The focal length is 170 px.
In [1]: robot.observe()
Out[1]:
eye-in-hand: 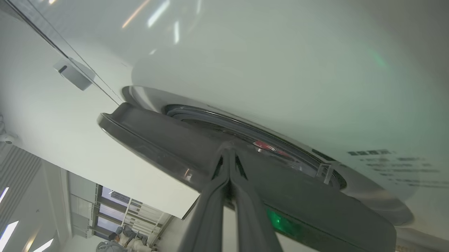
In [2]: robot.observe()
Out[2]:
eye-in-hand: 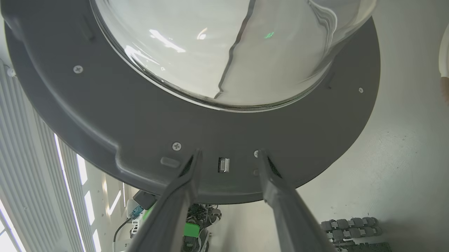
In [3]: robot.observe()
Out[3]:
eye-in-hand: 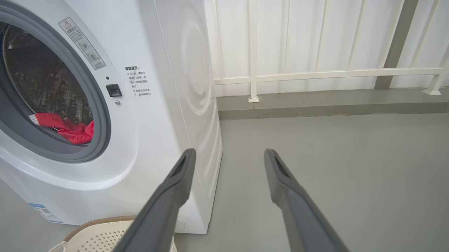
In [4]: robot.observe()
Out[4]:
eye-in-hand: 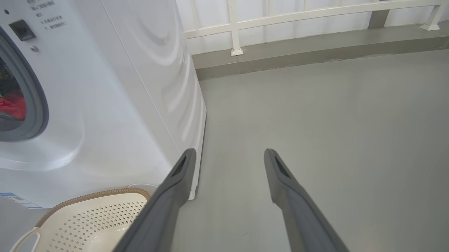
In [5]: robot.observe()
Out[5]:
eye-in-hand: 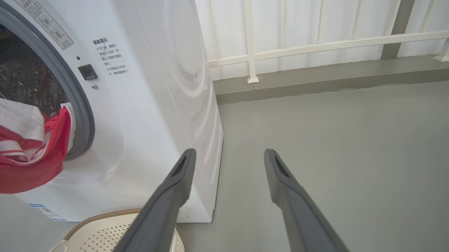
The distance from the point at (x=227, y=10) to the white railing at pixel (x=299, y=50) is 0.47 m.
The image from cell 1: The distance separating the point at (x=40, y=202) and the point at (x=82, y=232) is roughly 1.28 m.
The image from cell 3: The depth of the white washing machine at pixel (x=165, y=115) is 0.29 m.
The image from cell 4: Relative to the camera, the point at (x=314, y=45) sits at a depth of 0.96 m.
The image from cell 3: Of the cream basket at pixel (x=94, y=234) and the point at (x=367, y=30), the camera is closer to the cream basket at pixel (x=94, y=234).
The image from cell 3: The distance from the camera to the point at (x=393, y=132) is 0.83 m.
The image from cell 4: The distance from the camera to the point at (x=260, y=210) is 0.44 m.
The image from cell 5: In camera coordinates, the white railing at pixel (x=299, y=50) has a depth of 1.00 m.
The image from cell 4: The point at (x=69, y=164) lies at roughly 0.35 m from the camera.
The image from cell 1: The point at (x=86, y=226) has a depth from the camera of 3.03 m.
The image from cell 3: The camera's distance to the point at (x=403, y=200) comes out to 0.53 m.
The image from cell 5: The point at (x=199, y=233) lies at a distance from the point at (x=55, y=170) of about 0.37 m.
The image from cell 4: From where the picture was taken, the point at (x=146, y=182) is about 0.40 m away.
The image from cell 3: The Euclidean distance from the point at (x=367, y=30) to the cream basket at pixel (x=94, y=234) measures 1.55 m.
